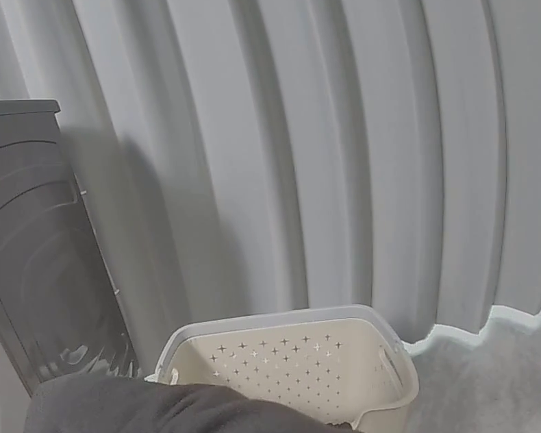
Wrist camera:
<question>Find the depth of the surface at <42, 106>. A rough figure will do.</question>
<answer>The surface at <42, 106> has a depth from the camera of 606 mm.</answer>
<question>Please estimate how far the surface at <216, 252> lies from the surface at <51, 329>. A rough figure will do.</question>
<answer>The 3D distance between the surface at <216, 252> and the surface at <51, 329> comes to 537 mm.</answer>
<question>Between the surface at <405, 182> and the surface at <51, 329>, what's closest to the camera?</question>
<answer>Looking at the surface at <405, 182> and the surface at <51, 329>, the camera sits closer to the surface at <51, 329>.</answer>
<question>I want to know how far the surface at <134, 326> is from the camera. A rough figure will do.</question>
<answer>The range from the camera to the surface at <134, 326> is 927 mm.</answer>
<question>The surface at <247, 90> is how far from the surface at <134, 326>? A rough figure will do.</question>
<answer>The direct distance between the surface at <134, 326> and the surface at <247, 90> works out to 692 mm.</answer>
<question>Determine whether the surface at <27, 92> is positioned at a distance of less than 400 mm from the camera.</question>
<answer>no</answer>
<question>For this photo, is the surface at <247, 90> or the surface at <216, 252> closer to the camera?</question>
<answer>Of the surface at <247, 90> and the surface at <216, 252>, the lower depth value goes to the surface at <247, 90>.</answer>
